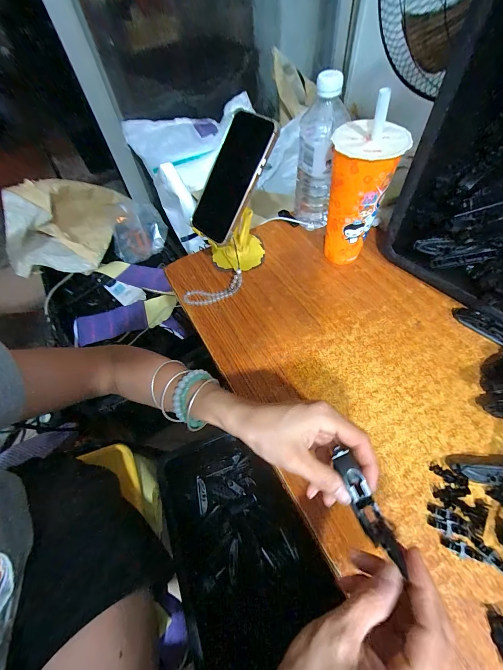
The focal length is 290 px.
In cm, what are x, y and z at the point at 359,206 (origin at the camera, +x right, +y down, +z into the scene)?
(14.2, -16.9, 38.5)

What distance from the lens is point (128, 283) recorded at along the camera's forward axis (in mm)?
926

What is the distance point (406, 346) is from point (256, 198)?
546mm

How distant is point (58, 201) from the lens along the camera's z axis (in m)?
0.94

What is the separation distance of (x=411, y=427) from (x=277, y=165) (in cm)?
97.2

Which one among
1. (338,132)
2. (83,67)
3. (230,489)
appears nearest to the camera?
(338,132)

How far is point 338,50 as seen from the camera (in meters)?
1.16

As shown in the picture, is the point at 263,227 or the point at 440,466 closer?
the point at 440,466

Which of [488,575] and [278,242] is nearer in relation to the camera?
[488,575]

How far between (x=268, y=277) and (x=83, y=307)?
700mm

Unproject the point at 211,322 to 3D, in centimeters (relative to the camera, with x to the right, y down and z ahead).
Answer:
(-6.0, -1.8, 43.8)

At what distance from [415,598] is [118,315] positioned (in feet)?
2.92

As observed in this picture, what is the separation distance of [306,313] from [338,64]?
52.17 inches

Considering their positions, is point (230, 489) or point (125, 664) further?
point (230, 489)

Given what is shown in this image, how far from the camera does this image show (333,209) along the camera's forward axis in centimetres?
40.7

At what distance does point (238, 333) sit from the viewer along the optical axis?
42.5 centimetres

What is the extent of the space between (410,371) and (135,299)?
76.8 cm

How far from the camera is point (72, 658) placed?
263mm

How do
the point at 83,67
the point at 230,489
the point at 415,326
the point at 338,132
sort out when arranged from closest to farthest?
the point at 338,132 → the point at 415,326 → the point at 230,489 → the point at 83,67

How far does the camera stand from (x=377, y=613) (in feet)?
0.57

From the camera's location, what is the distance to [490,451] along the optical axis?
1.060 feet

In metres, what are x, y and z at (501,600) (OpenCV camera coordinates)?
(0.221, 0.235, 0.259)

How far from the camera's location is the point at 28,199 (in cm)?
88.4
